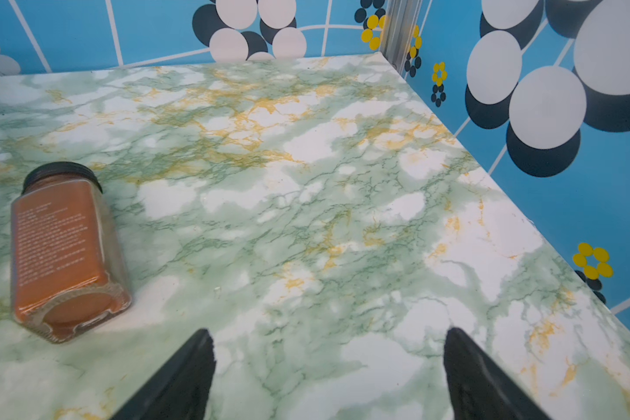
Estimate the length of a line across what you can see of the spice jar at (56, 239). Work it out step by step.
Physical size ≈ 10.8 cm
Edge pixels: (39, 166), (78, 333)
Apparent size = √((78 - 39)² + (333 - 166)²) = 171 px
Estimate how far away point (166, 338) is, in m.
0.18
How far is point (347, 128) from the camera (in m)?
0.34
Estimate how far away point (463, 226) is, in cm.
26.2
